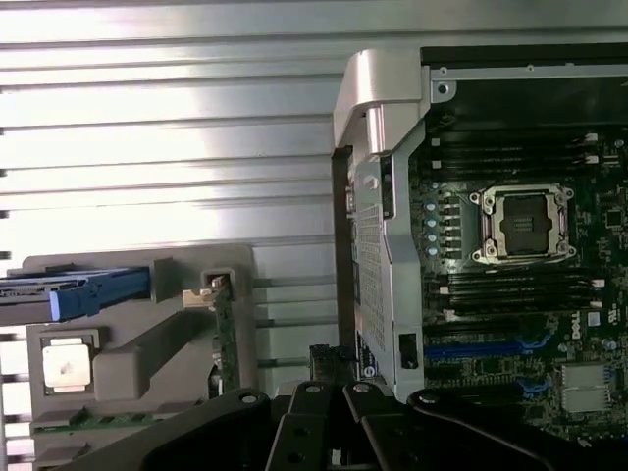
What distance separates the surface at (361, 185) from the camera? Report lengths in mm.
293 mm

I'd like the distance from the camera to the surface at (533, 122). Report lengths in mm.
351 mm

Estimate, in the real 3D scene, the distance from the surface at (361, 185) to the surface at (435, 176). Report lengths in mm.
104 mm

What is the distance between the camera and the surface at (435, 176)? Report lengths in mm.
360 mm

Estimate how far from the lens the surface at (592, 32) is. Report lengths in mm.
382 mm

